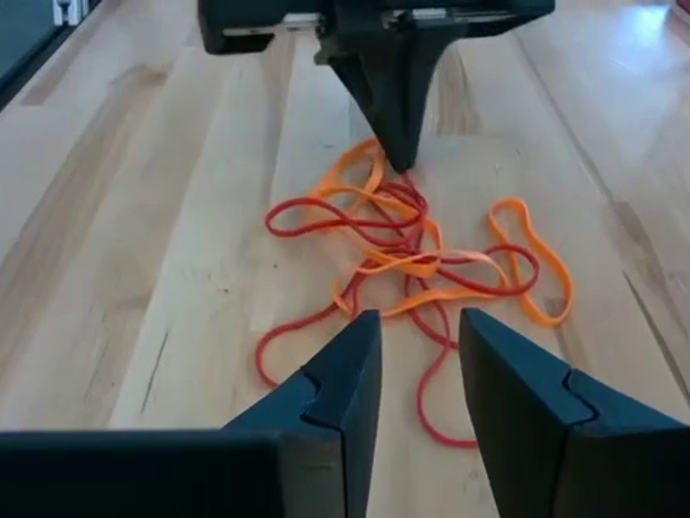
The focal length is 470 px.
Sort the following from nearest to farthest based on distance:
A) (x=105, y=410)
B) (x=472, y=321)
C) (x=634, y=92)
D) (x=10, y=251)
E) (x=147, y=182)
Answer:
(x=472, y=321), (x=105, y=410), (x=10, y=251), (x=147, y=182), (x=634, y=92)

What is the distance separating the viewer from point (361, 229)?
23.7cm

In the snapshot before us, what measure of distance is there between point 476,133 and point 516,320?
0.461ft

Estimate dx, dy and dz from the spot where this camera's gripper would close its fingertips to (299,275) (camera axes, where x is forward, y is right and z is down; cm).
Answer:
(11.3, -4.1, -1.0)

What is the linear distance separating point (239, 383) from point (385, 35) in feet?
0.565

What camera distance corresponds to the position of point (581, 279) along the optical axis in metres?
0.212

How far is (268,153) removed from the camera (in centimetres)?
28.3

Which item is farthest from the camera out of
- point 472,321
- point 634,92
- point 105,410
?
point 634,92

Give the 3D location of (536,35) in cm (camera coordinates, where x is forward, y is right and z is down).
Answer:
(37.9, 16.2, -18.8)

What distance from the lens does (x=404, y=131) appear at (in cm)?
25.3

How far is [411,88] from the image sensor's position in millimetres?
242

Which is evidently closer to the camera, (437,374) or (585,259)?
(437,374)

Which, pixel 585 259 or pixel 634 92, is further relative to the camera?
pixel 634 92

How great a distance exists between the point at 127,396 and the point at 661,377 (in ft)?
0.690

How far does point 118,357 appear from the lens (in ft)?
0.648

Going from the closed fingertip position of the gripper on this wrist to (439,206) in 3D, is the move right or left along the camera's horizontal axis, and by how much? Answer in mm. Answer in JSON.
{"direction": "right", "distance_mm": 31}

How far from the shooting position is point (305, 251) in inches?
9.09

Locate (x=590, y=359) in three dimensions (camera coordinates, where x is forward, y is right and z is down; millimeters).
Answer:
(185, 101, 41)

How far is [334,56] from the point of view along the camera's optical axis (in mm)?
260

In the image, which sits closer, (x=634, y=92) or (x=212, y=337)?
(x=212, y=337)

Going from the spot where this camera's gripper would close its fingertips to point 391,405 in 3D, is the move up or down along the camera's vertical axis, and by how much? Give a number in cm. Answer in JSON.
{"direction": "down", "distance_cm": 3.8}

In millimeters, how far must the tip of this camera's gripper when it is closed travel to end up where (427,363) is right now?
85

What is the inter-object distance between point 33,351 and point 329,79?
0.804 feet

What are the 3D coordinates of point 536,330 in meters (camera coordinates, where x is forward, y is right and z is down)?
(0.195, 0.083, 0.031)

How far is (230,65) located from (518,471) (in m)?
0.353

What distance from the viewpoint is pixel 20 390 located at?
190 mm

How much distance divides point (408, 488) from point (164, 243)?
0.525 feet
